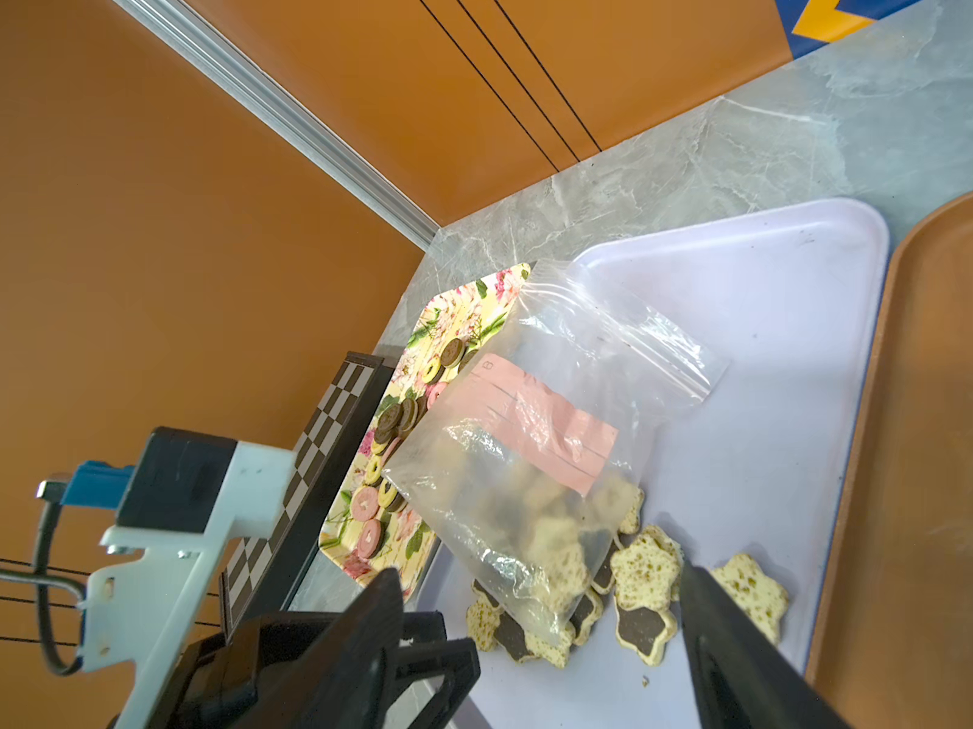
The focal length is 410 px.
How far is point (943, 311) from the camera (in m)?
0.17
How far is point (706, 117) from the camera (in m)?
0.34
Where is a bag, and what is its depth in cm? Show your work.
Position in the image: (540, 442)
Endpoints: (455, 377), (636, 500)
Size in the image = sqrt((636 - 455)**2 + (500 - 377)**2) = 219 px
Real size ~ 11.3 cm
Distance = focal length * real size / size in the image = 410 * 11.3 / 219 = 21.2 cm
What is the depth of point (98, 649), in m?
0.13
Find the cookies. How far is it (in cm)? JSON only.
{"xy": [646, 570], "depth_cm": 18.2}
